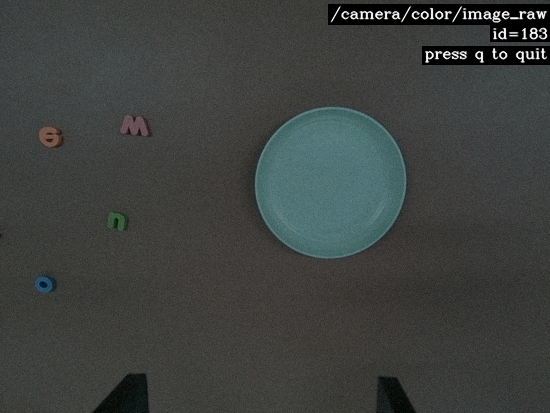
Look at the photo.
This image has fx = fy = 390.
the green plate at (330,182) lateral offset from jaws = Right: 68 mm
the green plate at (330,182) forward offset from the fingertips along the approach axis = 379 mm
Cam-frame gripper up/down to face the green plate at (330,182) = Up
